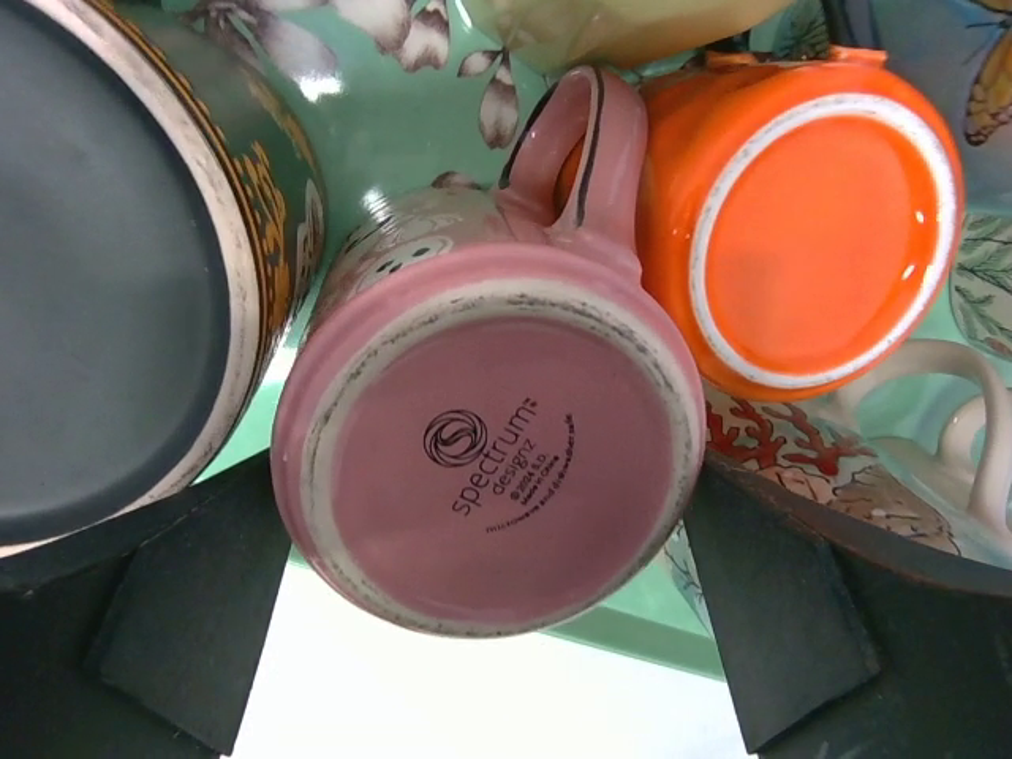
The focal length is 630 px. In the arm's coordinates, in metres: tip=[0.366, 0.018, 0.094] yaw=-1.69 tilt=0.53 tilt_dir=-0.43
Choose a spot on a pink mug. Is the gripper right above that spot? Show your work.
Pink mug: pixel (492, 451)
Where the gripper would land: (490, 455)
Gap right in the picture ≈ -0.004 m
Gap up in the picture ≈ 0.017 m
Picture right, in the arm's axes = (cos(yaw), sin(yaw)) = (cos(-1.69), sin(-1.69)) = (-0.119, -0.993)
Picture up, in the arm's axes = (-sin(yaw), cos(yaw)) = (0.993, -0.119)
Move = gap right * picture right + gap up * picture up = -0.004 * (-0.119, -0.993) + 0.017 * (0.993, -0.119) = (0.017, 0.002) m
New position = tip + move = (0.366, 0.018) + (0.017, 0.002) = (0.383, 0.020) m
Length of the move = sqrt(0.017^2 + 0.002^2) = 0.017 m
Lined up (within 0.02 m)? 0.017 < 0.02, so yes
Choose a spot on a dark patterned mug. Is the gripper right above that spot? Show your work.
Dark patterned mug: pixel (111, 269)
Where the gripper would land: (490, 455)
Gap right in the picture ≈ -0.065 m
Gap up in the picture ≈ 0.052 m
Picture right, in the arm's axes = (cos(yaw), sin(yaw)) = (cos(-1.69), sin(-1.69)) = (-0.119, -0.993)
Picture up, in the arm's axes = (-sin(yaw), cos(yaw)) = (0.993, -0.119)
Move = gap right * picture right + gap up * picture up = -0.065 * (-0.119, -0.993) + 0.052 * (0.993, -0.119) = (0.059, 0.058) m
New position = tip + move = (0.366, 0.018) + (0.059, 0.058) = (0.425, 0.076) m
Length of the move = sqrt(0.059^2 + 0.058^2) = 0.083 m
Lined up (within 0.02 m)? 0.083 >= 0.02, so no
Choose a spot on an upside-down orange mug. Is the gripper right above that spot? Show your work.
Upside-down orange mug: pixel (823, 207)
Where the gripper would land: (490, 455)
Gap right in the picture ≈ 0.078 m
Gap up in the picture ≈ 0.057 m
Picture right, in the arm's axes = (cos(yaw), sin(yaw)) = (cos(-1.69), sin(-1.69)) = (-0.119, -0.993)
Picture up, in the arm's axes = (-sin(yaw), cos(yaw)) = (0.993, -0.119)
Move = gap right * picture right + gap up * picture up = 0.078 * (-0.119, -0.993) + 0.057 * (0.993, -0.119) = (0.047, -0.084) m
New position = tip + move = (0.366, 0.018) + (0.047, -0.084) = (0.413, -0.066) m
Length of the move = sqrt(0.047^2 + (-0.084)^2) = 0.096 m
Lined up (within 0.02 m)? 0.096 >= 0.02, so no
